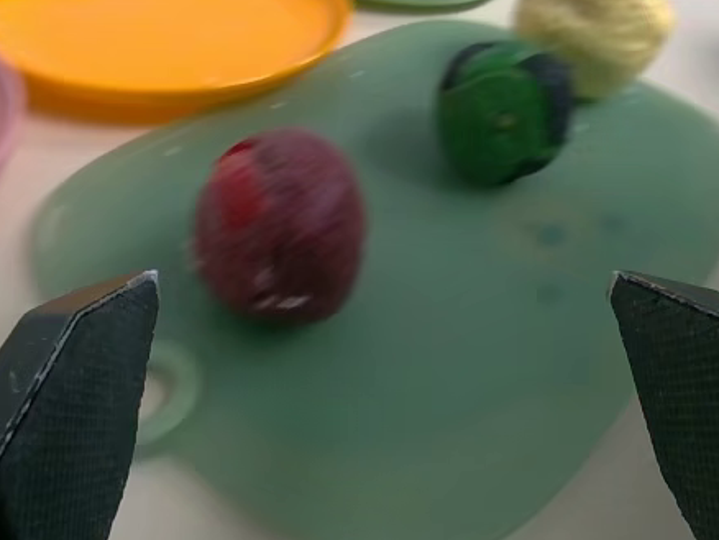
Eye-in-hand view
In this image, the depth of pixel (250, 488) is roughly 17.0 cm.
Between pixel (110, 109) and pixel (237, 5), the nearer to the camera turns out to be pixel (110, 109).
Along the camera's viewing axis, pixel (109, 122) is 27.7 cm out.
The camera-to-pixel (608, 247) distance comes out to 25.9 cm.
